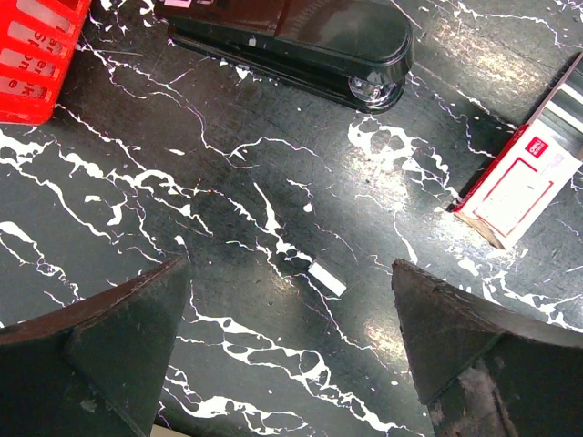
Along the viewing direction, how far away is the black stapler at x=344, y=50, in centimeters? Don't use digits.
Sixteen centimetres
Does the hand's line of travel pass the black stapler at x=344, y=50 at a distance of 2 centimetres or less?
No
